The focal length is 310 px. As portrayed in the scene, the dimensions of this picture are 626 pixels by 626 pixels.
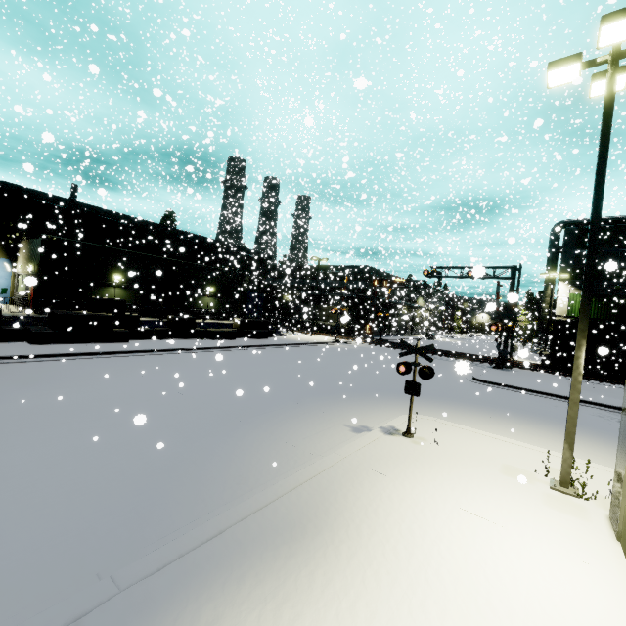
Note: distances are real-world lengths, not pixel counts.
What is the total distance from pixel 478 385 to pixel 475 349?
106 feet

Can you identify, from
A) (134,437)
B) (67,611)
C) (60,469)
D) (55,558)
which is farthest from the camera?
(134,437)

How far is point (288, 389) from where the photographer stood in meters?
14.3

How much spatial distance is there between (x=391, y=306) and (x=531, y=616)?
179ft

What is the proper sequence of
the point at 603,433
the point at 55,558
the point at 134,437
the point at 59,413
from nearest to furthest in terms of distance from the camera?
1. the point at 55,558
2. the point at 134,437
3. the point at 59,413
4. the point at 603,433

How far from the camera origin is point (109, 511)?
17.6ft

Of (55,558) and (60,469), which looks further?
(60,469)

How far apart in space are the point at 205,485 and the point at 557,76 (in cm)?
1245

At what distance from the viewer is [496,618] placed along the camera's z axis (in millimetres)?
3824

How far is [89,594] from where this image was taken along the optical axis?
359 centimetres

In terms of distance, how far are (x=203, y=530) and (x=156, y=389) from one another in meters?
8.84

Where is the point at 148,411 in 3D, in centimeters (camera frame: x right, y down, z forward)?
(-528, 315, 1003)

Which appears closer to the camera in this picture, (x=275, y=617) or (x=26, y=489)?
(x=275, y=617)

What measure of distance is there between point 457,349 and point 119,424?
44.8 metres

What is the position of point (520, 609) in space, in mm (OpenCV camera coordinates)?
(2655, 3792, 3998)

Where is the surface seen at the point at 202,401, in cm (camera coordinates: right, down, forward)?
(-405, 326, 1152)

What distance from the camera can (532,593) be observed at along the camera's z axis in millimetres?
4262

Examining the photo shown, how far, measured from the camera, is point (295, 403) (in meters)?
12.4

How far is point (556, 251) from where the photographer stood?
34875 millimetres

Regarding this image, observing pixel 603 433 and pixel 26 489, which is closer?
pixel 26 489

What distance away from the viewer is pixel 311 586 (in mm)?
4016

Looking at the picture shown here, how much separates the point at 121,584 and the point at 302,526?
2.52 m

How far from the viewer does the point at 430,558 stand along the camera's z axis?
15.4ft
